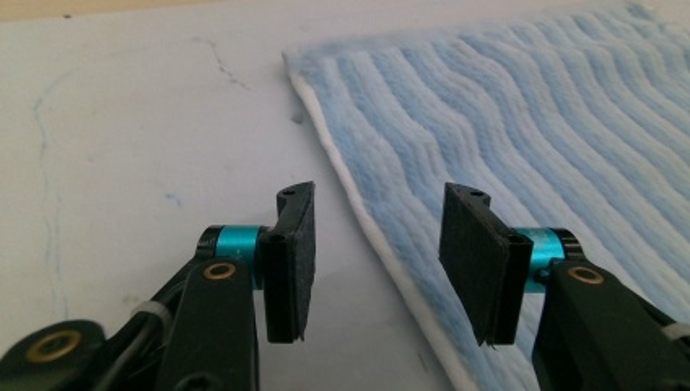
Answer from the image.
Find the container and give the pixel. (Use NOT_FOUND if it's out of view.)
NOT_FOUND

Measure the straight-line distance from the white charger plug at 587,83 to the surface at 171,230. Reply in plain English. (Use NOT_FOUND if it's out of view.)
NOT_FOUND

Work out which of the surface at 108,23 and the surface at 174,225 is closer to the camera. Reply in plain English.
The surface at 174,225 is the nearer one.

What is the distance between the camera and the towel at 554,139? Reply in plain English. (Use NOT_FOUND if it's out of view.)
The depth is 0.164 m.

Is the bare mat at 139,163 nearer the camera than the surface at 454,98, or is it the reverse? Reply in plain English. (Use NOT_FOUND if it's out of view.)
The bare mat at 139,163 is closest.

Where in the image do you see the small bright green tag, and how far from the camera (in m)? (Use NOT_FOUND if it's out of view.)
NOT_FOUND

